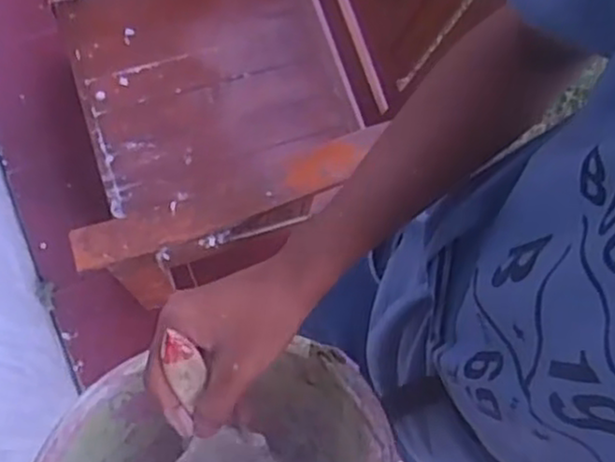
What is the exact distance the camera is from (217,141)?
4.399 ft

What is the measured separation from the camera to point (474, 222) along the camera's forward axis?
507 millimetres

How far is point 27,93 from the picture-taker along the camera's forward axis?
63.99 inches

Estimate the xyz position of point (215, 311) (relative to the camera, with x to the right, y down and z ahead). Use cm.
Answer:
(-5.9, 5.2, 46.4)

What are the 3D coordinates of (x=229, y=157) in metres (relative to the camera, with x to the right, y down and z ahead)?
(-0.145, -0.134, 1.338)

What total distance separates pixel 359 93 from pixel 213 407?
918mm

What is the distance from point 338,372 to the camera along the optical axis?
536 millimetres

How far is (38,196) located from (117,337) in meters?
0.359

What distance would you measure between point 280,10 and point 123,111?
0.368 metres

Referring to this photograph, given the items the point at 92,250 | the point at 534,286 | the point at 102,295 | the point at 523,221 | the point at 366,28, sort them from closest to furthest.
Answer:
the point at 534,286 → the point at 523,221 → the point at 92,250 → the point at 366,28 → the point at 102,295

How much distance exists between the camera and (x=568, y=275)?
354 mm

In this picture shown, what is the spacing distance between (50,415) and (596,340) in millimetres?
1113

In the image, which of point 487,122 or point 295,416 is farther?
point 295,416

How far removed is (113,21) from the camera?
1.380m

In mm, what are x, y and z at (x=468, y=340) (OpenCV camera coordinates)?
(105, 72, 477)

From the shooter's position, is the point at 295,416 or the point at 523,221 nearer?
the point at 523,221

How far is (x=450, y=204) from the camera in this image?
0.507 metres

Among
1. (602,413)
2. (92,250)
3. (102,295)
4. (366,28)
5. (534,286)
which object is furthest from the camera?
(102,295)

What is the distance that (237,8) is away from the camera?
1434 mm

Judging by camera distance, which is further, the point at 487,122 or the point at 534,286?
the point at 487,122

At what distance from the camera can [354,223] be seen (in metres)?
0.477

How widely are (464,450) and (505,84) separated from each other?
271 mm

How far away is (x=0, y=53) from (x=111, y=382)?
1310 millimetres
